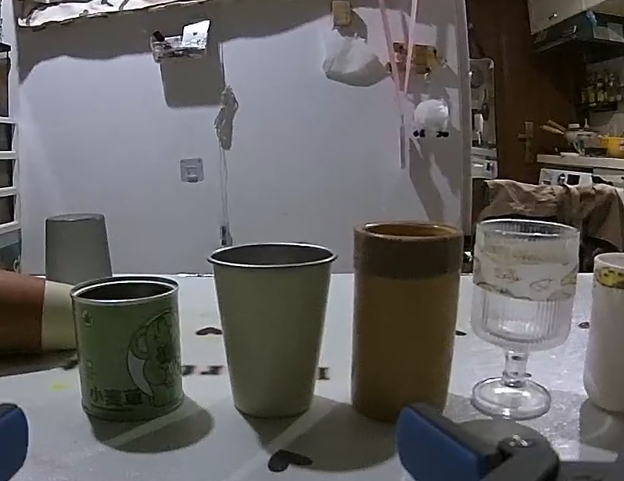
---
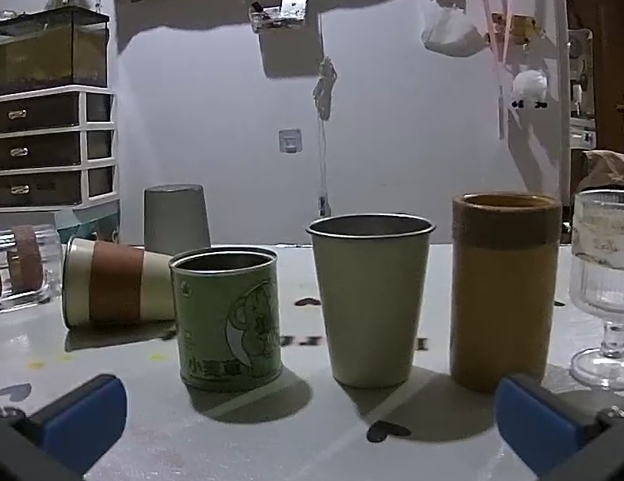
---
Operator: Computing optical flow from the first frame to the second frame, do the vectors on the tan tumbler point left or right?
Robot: right
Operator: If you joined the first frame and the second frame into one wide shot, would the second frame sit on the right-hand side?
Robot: no
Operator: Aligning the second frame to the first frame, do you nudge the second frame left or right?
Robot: left
